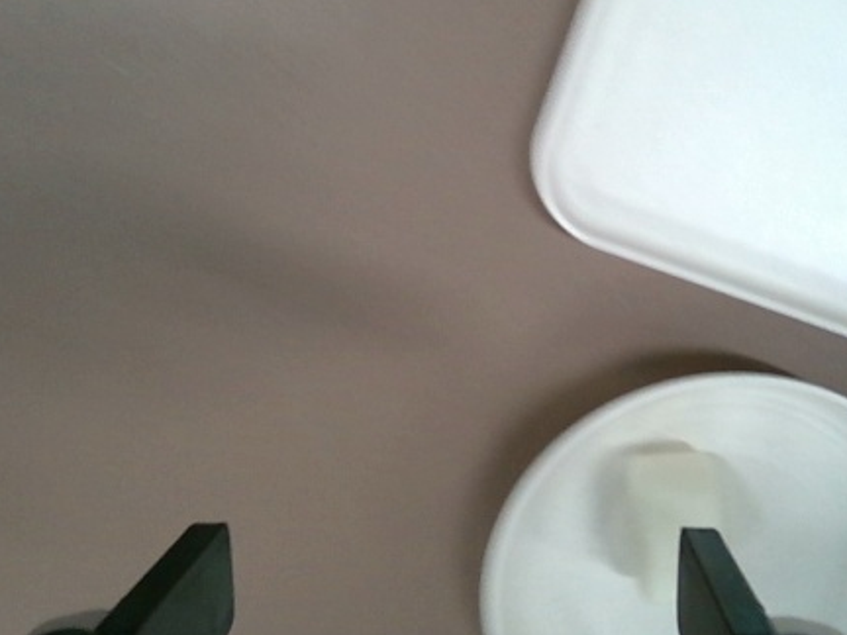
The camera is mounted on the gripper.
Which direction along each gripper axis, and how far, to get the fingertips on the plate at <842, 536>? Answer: Right by 15.8 cm / down by 6.2 cm / forward by 16.1 cm.
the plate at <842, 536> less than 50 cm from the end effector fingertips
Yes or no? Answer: Yes.
